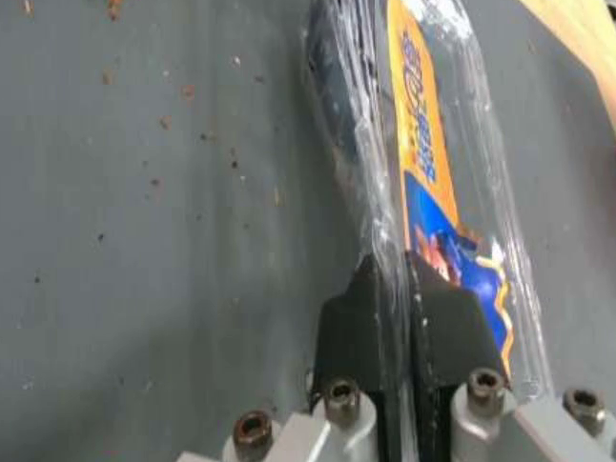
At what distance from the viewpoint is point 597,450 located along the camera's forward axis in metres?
0.07

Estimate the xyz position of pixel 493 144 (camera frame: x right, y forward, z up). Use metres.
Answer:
(0.113, 0.272, 0.040)

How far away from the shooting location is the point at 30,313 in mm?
106

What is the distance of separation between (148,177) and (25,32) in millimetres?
40

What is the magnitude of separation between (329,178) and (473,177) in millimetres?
103

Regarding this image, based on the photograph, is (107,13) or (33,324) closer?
(33,324)

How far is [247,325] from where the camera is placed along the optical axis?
0.445ft

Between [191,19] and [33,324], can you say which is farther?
[191,19]

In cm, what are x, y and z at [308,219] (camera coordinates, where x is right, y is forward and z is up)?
(0.1, 16.5, 0.3)

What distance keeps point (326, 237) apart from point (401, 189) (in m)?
0.04

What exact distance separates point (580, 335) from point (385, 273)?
0.660 feet

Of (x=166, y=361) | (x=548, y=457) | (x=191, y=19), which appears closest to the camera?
(x=548, y=457)

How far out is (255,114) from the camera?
16.6 cm

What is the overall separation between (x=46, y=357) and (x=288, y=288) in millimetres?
67

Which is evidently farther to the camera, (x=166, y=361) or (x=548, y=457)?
(x=166, y=361)

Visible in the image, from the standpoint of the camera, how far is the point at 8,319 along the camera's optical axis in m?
0.10

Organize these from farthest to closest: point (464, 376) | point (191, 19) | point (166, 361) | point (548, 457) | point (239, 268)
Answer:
point (191, 19) > point (239, 268) > point (166, 361) > point (464, 376) > point (548, 457)

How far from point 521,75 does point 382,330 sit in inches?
12.12

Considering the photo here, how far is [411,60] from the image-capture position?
169mm

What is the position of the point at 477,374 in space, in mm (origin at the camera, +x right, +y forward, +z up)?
(34, 90, -22)

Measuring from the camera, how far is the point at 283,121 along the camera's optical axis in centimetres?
17.4

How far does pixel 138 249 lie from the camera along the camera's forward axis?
12.5cm

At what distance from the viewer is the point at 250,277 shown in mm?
142
